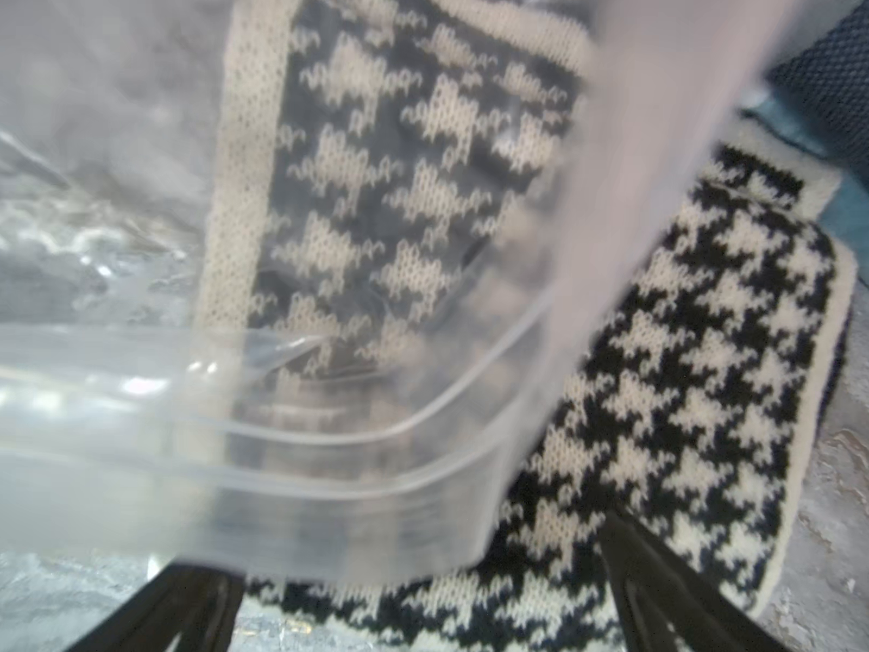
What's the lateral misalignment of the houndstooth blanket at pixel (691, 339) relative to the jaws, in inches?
4.1 in to the right or so.

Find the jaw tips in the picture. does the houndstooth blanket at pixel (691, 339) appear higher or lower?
The houndstooth blanket at pixel (691, 339) is higher in the picture.

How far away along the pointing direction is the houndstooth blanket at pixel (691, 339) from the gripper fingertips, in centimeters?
I'd say 6.7 cm.

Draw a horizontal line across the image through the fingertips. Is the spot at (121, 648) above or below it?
In the image, the spot at (121, 648) is below the fingertips.

